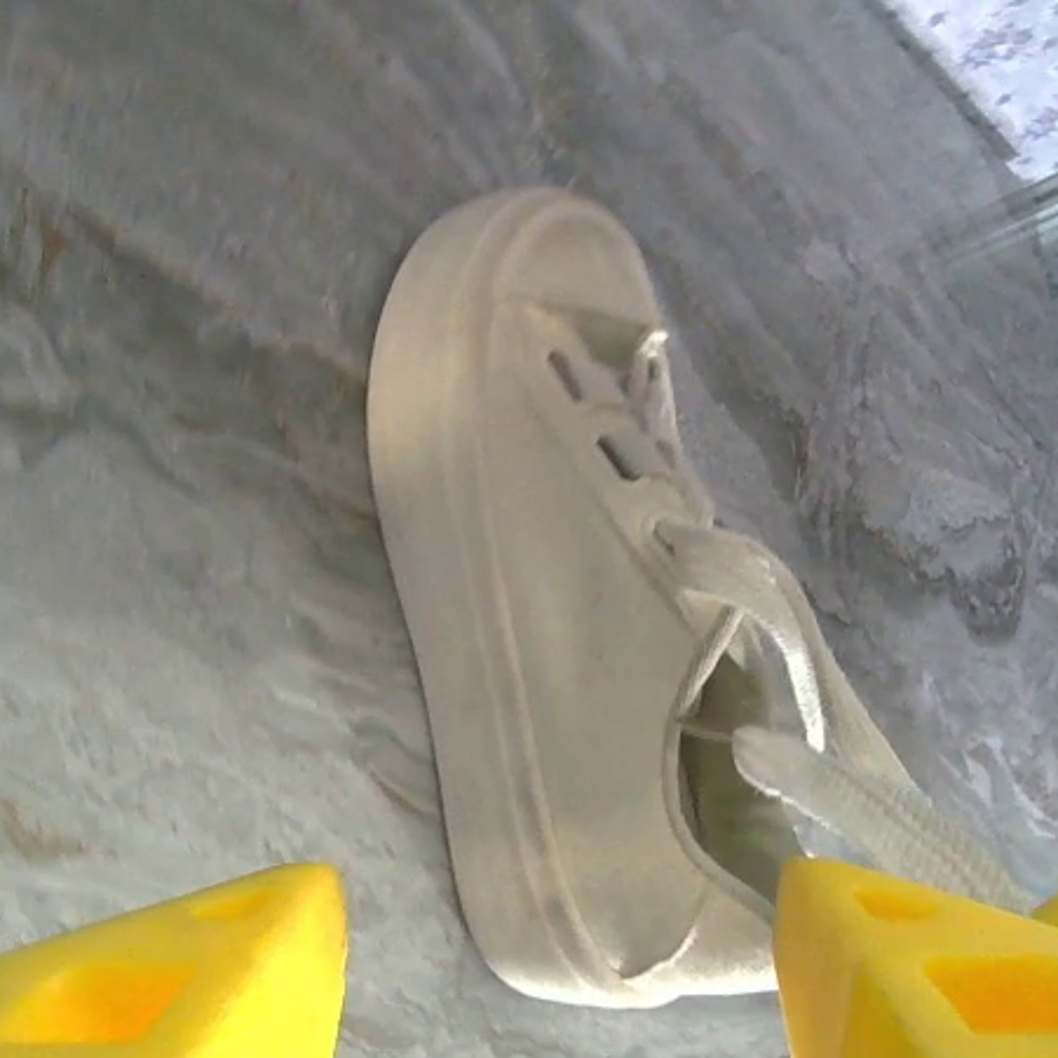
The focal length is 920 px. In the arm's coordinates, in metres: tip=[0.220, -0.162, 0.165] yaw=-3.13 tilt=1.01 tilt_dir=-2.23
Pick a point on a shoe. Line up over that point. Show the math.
Shoe: at (641, 704)
Where the gripper would land: (70, 866)
Offset right in the image ≈ 0.105 m
Offset up in the image ≈ 0.038 m
Image right, in the arm's axes = (cos(yaw), sin(yaw)) = (cos(-3.13), sin(-3.13)) = (-1.000, -0.012)
Image up, in the arm's axes = (-sin(yaw), cos(yaw)) = (0.012, -1.000)
Move = offset right × image right + offset up × image up = 0.105 × (-1.000, -0.012) + 0.038 × (0.012, -1.000) = (-0.105, -0.039) m
Target = tip + move = (0.220, -0.162) + (-0.105, -0.039) = (0.115, -0.201) m
Length of the move = √((-0.105)² + (-0.039)²) = 0.112 m
Already lined up (within 0.02 m)? 0.112 ≥ 0.02, so no
